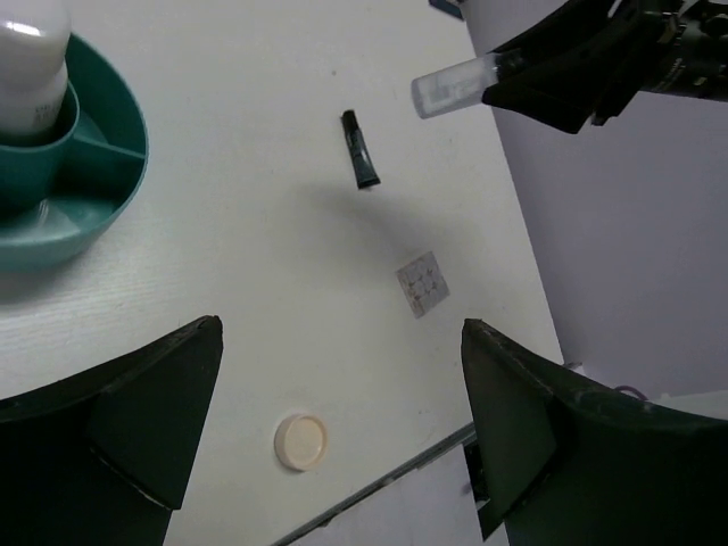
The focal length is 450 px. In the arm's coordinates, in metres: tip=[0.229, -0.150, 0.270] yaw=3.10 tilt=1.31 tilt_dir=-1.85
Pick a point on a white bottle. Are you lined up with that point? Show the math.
White bottle: at (34, 25)
Where the gripper would land if lowered straight down: (121, 383)
Gap right in the picture ≈ -0.102 m
Gap up in the picture ≈ 0.120 m
Picture right, in the arm's axes = (cos(yaw), sin(yaw)) = (cos(3.10), sin(3.10)) = (-0.999, 0.042)
Picture up, in the arm's axes = (-sin(yaw), cos(yaw)) = (-0.042, -0.999)
Move = gap right * picture right + gap up * picture up = -0.102 * (-0.999, 0.042) + 0.120 * (-0.042, -0.999) = (0.097, -0.124) m
Goal = tip + move = (0.229, -0.150) + (0.097, -0.124) = (0.326, -0.274) m
Length of the move = sqrt(0.097^2 + (-0.124)^2) = 0.157 m
Lined up (within 0.02 m)? 0.157 >= 0.02, so no
